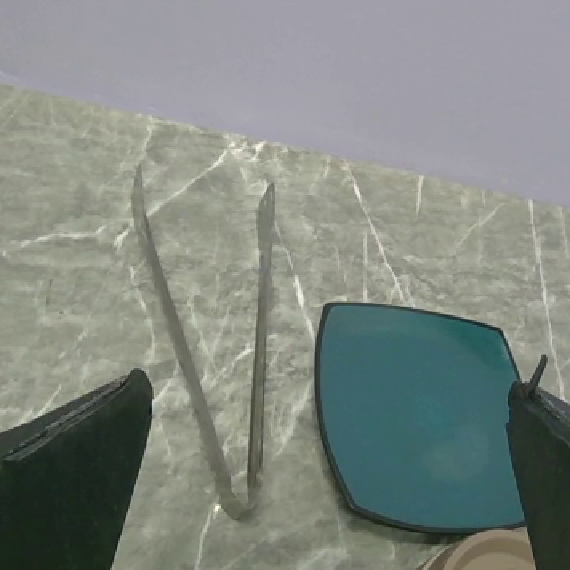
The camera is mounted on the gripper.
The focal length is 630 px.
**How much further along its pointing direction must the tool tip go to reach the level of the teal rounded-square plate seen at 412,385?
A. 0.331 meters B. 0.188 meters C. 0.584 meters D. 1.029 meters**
B

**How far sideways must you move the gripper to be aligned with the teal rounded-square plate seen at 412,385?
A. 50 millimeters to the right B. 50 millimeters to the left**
A

